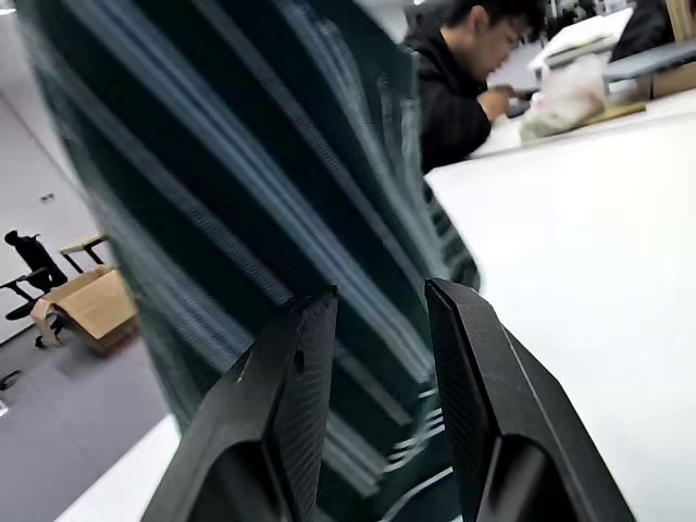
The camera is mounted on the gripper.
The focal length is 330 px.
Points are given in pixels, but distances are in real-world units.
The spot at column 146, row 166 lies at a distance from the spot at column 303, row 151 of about 44 mm.
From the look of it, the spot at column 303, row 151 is 105 mm from the camera.
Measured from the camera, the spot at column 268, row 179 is 102 mm away.
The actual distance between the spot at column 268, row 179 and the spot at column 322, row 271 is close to 34 mm.
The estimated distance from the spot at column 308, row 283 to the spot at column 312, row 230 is 18 mm.
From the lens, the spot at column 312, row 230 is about 110 mm away.
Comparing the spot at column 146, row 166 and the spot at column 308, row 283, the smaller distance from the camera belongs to the spot at column 146, row 166.
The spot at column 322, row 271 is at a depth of 113 mm.
